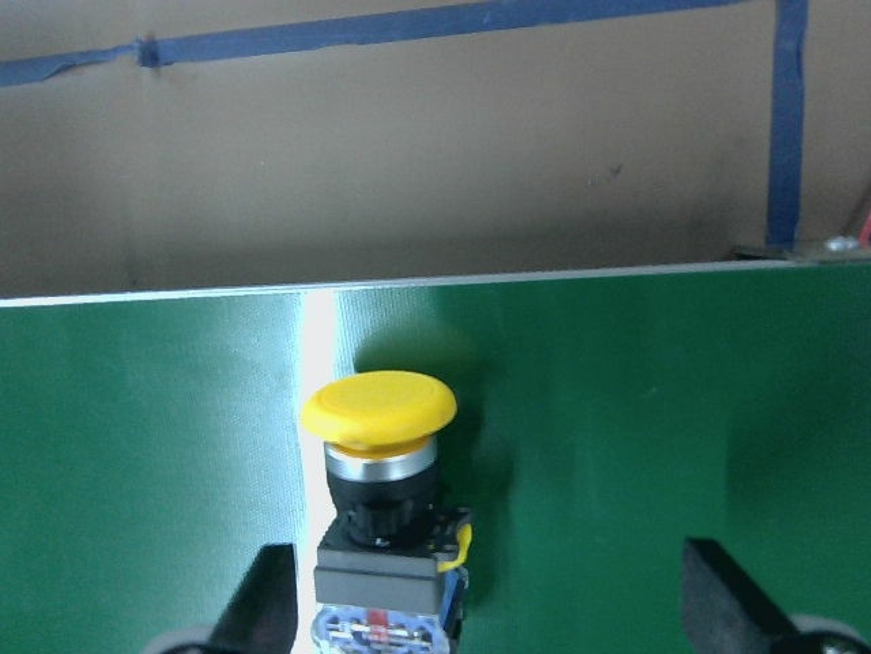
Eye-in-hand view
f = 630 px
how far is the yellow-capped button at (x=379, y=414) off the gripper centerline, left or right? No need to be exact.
3 centimeters to the left
